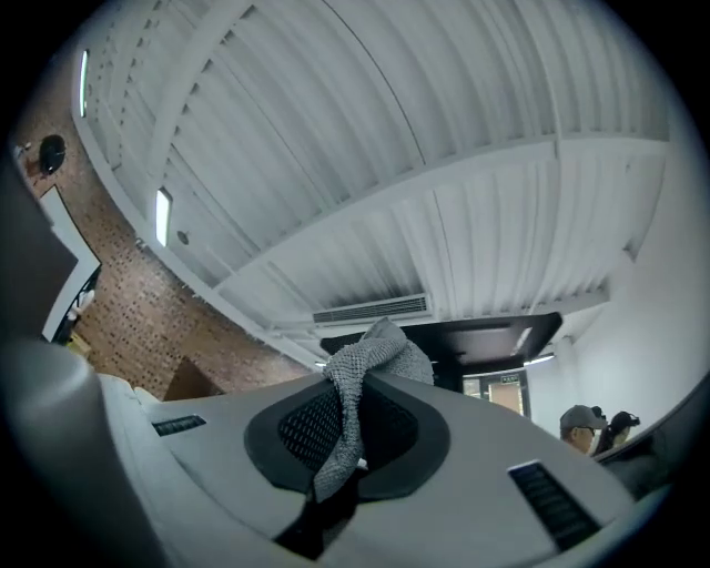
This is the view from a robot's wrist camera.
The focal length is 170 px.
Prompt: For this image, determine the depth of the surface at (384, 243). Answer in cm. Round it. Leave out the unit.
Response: 148

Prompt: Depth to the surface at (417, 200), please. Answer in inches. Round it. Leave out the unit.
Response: 44

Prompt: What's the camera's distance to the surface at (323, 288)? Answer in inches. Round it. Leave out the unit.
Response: 86

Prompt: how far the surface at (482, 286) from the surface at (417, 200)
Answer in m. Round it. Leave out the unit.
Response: 1.18

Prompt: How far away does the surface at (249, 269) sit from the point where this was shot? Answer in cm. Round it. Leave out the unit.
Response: 207

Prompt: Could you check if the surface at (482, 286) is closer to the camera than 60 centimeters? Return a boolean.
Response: false

